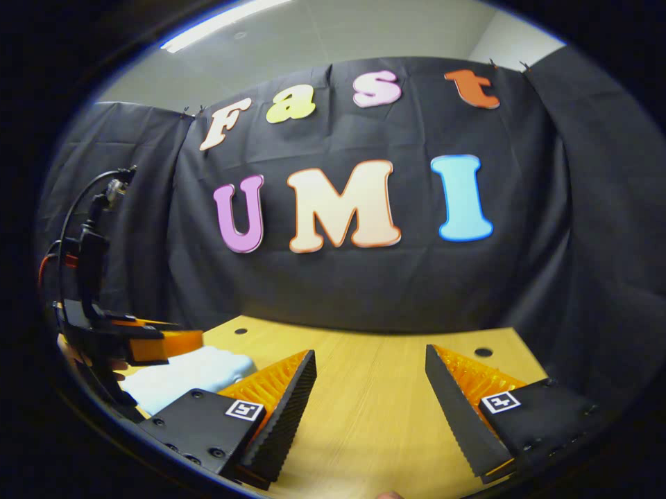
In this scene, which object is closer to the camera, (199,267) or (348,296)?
(348,296)

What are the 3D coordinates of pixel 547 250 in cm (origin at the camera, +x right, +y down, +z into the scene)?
(74.6, -0.4, 51.2)

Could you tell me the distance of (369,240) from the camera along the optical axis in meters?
0.662

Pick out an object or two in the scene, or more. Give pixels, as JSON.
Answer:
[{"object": "suitcase", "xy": [186, 375]}]

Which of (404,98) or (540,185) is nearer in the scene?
(540,185)

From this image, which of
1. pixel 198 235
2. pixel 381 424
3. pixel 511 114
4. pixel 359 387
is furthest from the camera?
pixel 198 235

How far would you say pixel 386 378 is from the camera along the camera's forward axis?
44.6cm

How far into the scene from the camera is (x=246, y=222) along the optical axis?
77.2 centimetres

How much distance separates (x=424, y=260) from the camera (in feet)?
2.039

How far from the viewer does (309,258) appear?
2.376 feet

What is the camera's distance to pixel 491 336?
0.519 m

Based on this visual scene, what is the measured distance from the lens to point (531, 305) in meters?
0.539

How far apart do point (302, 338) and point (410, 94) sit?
41.97 inches

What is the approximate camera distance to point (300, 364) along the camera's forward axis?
12.2 centimetres

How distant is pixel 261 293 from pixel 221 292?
212mm

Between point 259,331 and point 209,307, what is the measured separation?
33.5cm

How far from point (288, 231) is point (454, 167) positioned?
59.1 centimetres

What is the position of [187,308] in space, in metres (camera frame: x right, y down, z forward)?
(-0.762, 0.324, 0.928)
